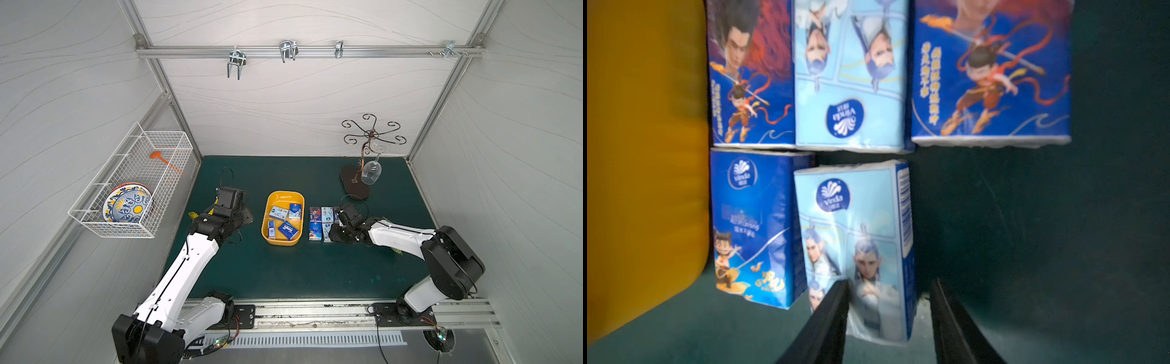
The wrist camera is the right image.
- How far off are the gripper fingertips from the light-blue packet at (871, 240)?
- About 2.9 cm from the light-blue packet at (871, 240).
